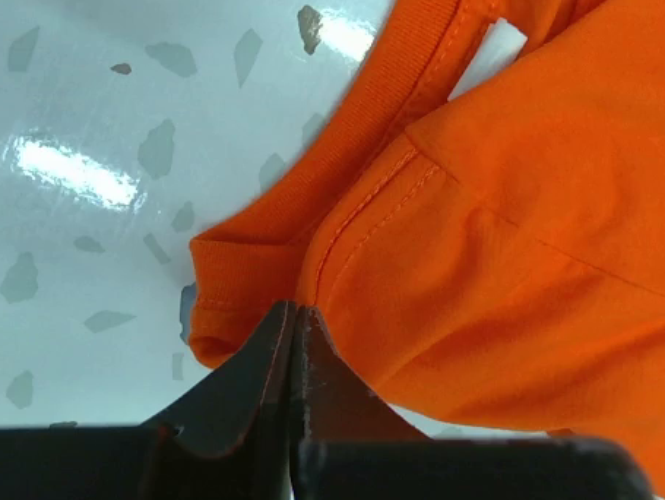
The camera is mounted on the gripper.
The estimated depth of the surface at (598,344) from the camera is 19.7 cm.
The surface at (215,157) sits 16.2 cm from the camera.
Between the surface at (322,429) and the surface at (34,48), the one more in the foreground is the surface at (322,429).
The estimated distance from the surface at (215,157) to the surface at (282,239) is 3.1 cm.
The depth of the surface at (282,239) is 17.0 cm.
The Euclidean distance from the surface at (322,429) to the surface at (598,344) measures 15.3 cm.
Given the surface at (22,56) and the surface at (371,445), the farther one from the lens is the surface at (22,56).
